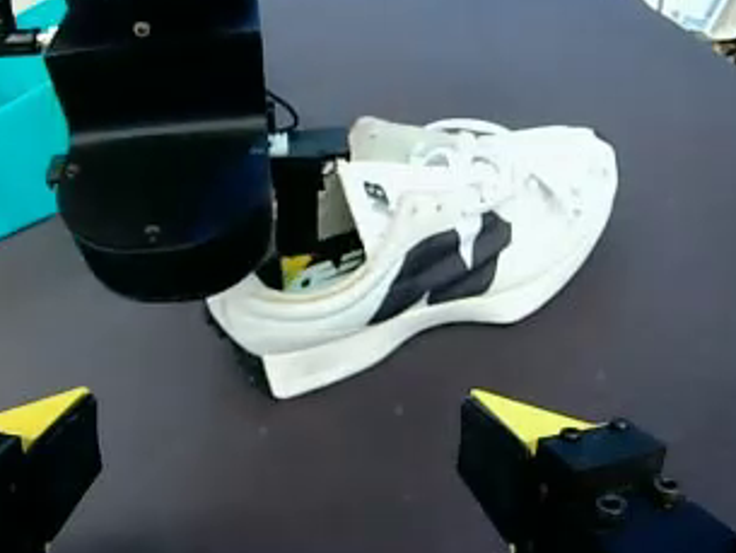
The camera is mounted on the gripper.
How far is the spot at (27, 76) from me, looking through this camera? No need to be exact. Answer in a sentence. The camera is 64 centimeters from the spot at (27, 76).
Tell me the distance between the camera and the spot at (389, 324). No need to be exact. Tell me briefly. 30 centimeters or so.
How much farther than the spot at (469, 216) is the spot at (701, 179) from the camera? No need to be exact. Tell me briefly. Looks like 8 centimeters.
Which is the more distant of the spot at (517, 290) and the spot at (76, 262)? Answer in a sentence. The farther one is the spot at (76, 262).
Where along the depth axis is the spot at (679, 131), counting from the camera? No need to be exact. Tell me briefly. About 39 centimeters.
